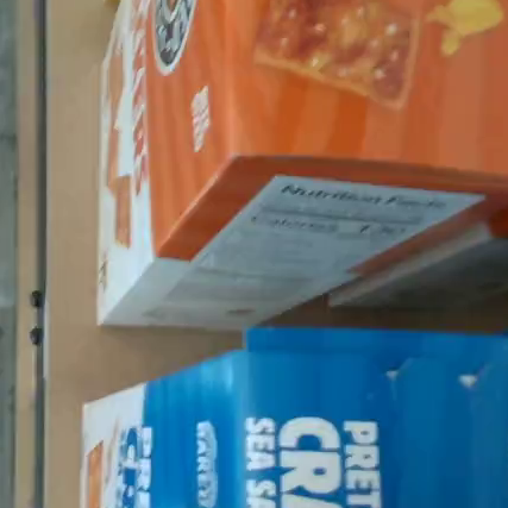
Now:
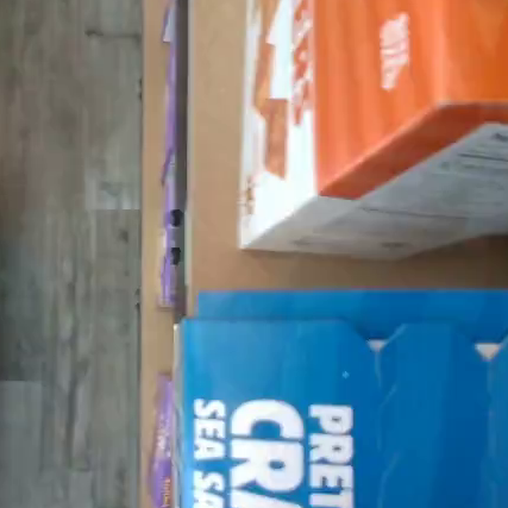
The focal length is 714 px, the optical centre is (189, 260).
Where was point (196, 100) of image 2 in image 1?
[55, 184]
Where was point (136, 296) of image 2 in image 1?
[10, 396]
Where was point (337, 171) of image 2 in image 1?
[168, 233]
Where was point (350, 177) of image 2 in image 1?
[178, 236]
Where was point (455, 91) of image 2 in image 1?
[243, 145]
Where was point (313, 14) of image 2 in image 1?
[146, 97]
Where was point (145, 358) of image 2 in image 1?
[20, 462]
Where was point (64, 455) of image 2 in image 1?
out of view
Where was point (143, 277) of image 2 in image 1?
[17, 376]
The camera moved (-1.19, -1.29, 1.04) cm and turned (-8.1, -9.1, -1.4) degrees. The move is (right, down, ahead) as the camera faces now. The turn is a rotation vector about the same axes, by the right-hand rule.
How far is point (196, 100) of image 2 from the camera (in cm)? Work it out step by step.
In image 1: (55, 184)
Lens distortion: small
With the camera's turn undone = (55, 184) rotated by (8.1, 9.1, 1.4) degrees = (171, 80)
Disparity in x = 171 − 196 = -25 px
Pixels from centre = 171 − 189 = -18 px
Depth = (focal length × move right − pixels from centre × move ahead) ÷ disparity = (714 × (-1.19) − (-18) × 1.04) ÷ (-25) = (-849.66 − (-18.72)) ÷ (-25) = -830.94 ÷ (-25) = 33.2 cm
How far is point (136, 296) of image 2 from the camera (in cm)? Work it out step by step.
In image 1: (10, 396)
Lens distortion: small
With the camera's turn undone = (10, 396) rotated by (8.1, 9.1, 1.4) degrees = (127, 288)
Disparity in x = 127 − 136 = -9 px, too small to triangulate
Estimated depth ≈ 103.5 cm
